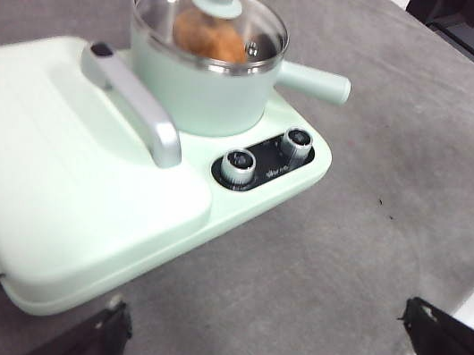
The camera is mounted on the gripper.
To aim at the orange-brown potato located at (206, 36), where should the TCP go, across and up or down? Measure in centimetres. Just the number. Count right and down as positive. [-6.1, -9.5]
I need to point straight at the steamer located at (204, 89). How much left/right, how much up/down? Measure in centimetres. Just the number. Use signs: + is right and down. [-6.1, -4.8]
Advance the TCP 12 cm along its approach direction: would it remain short of the steamer located at (204, 89)? Write 1 for yes and 0 for no. 1
Estimate how far from the lens the orange-brown potato located at (206, 36) is. Measure in centimetres. Just the number. 38.9
